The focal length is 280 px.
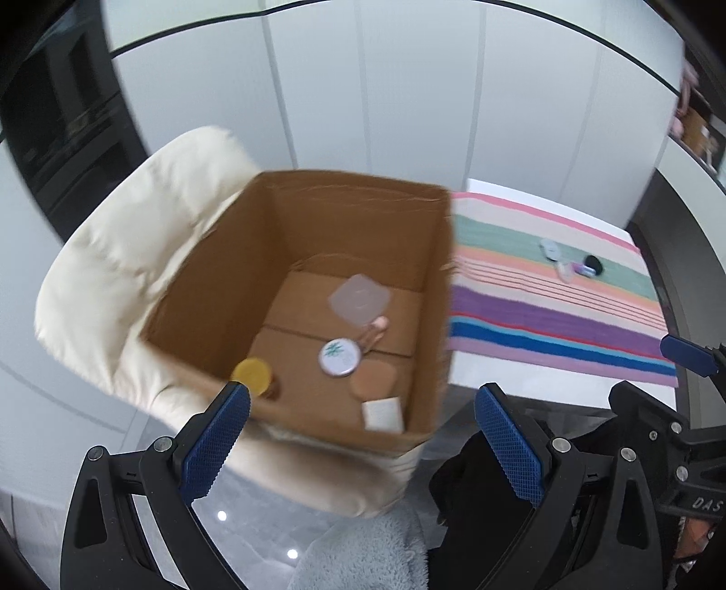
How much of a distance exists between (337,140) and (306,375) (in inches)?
46.50

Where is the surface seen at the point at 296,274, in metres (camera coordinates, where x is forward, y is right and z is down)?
(0.518, -0.122, -0.062)

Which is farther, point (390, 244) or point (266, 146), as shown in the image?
point (266, 146)

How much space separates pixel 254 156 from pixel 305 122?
31.7cm

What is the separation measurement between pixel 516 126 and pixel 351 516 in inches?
50.20

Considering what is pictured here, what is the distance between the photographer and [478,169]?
105.7 centimetres

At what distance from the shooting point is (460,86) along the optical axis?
774mm

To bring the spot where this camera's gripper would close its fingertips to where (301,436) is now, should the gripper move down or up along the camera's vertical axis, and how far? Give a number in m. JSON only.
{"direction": "down", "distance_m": 0.128}

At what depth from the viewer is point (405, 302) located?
1.553ft

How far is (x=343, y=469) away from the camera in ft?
0.851

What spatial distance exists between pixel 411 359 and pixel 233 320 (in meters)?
0.269

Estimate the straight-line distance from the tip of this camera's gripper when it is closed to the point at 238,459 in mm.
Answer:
211

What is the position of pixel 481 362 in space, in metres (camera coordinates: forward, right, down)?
(0.366, 0.170, 0.079)

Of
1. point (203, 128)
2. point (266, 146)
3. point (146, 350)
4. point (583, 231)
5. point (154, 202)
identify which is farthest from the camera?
point (266, 146)

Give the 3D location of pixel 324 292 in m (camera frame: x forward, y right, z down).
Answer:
(0.490, -0.066, -0.025)

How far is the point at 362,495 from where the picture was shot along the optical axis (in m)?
0.230

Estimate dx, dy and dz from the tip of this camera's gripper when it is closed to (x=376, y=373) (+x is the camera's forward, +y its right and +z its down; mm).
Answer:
(255, 21, 58)

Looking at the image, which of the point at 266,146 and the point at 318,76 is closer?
the point at 318,76

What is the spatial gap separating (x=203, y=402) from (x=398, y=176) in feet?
4.154

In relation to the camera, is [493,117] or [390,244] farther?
[493,117]

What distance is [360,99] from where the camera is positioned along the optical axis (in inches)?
37.62

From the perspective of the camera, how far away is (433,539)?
543 millimetres

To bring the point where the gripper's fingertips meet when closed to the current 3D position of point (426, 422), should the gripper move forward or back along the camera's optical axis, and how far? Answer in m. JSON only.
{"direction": "forward", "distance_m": 0.048}

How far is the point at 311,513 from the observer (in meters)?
0.608

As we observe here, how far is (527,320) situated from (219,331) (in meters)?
0.462

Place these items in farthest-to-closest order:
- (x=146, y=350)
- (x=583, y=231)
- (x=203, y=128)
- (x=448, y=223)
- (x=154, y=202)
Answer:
(x=583, y=231), (x=203, y=128), (x=154, y=202), (x=448, y=223), (x=146, y=350)

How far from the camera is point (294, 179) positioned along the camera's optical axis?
36.2 centimetres
